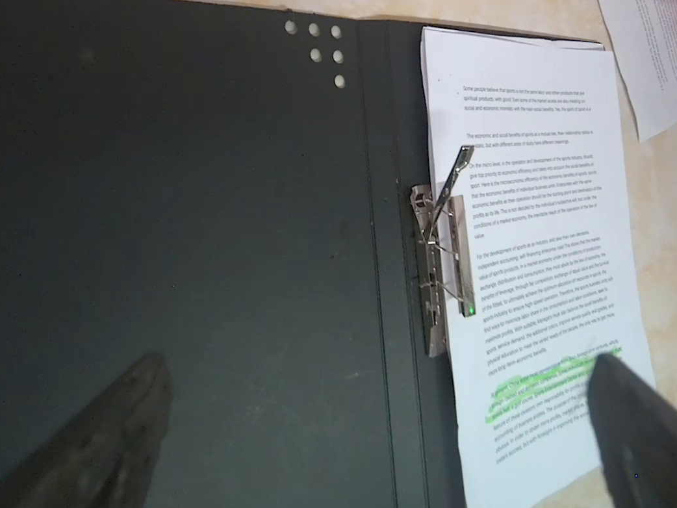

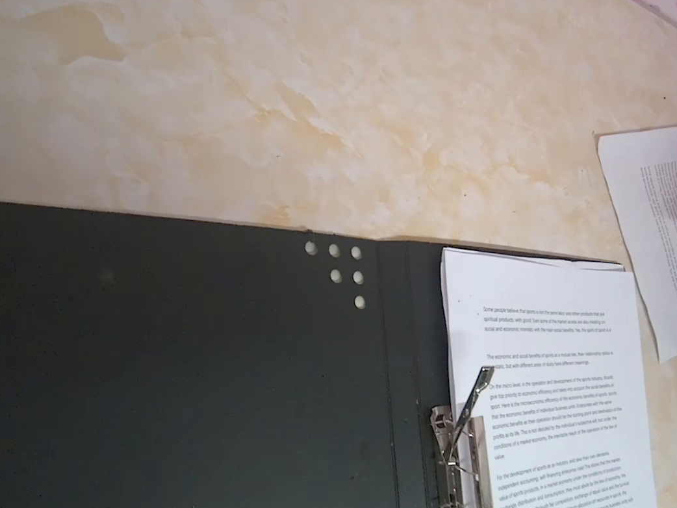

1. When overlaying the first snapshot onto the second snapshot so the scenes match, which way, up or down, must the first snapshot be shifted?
down
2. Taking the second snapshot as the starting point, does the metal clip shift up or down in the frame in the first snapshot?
up
